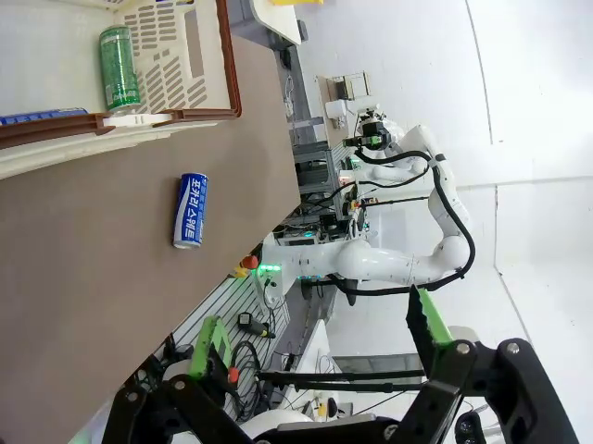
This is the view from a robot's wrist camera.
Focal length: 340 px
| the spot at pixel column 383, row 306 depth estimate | 4.28 metres. |
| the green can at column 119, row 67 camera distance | 0.40 metres. |
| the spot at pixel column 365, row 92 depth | 2.79 metres. |
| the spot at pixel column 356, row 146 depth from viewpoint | 1.10 metres. |
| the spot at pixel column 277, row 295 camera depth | 1.23 metres. |
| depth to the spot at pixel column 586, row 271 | 3.29 metres. |
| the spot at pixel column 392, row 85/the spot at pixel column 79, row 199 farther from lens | The spot at pixel column 392, row 85. |
